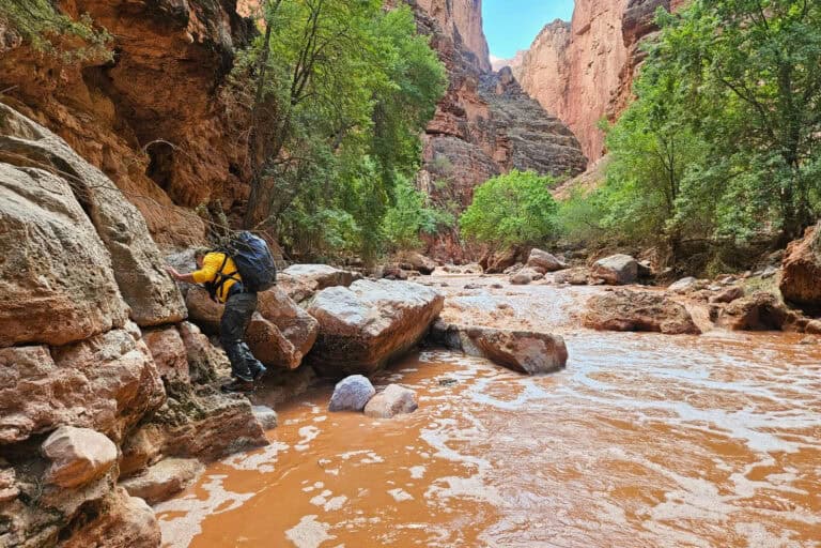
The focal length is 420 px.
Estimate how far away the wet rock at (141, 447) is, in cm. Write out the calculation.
Edges: (119, 462), (163, 435)
Actual span: about 32.3 cm
Span in the image = sqrt((163 - 119)^2 + (462 - 435)^2) = 52 px
Depth = focal length * actual span / span in the image = 420 * 32.3 / 52 = 260.9 cm
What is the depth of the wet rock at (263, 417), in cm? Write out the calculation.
Edges: (253, 415), (277, 415)
Actual span: about 23.0 cm
Span in the image = 277 - 253 = 24 px
Depth = focal length * actual span / span in the image = 420 * 23.0 / 24 = 402.5 cm
